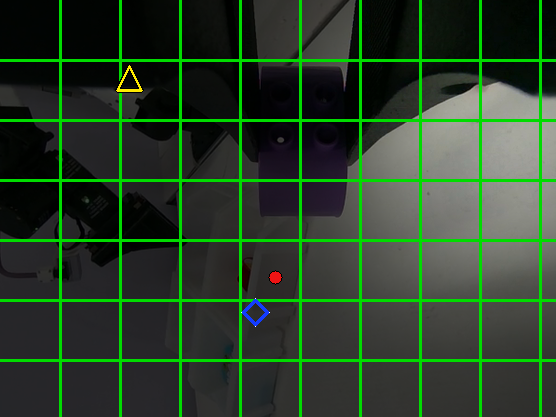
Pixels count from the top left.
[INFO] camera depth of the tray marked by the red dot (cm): 47.3
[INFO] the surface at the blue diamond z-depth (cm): 46.1
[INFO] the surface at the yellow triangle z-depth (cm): 3.4
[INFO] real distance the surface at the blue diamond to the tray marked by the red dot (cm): 4.9
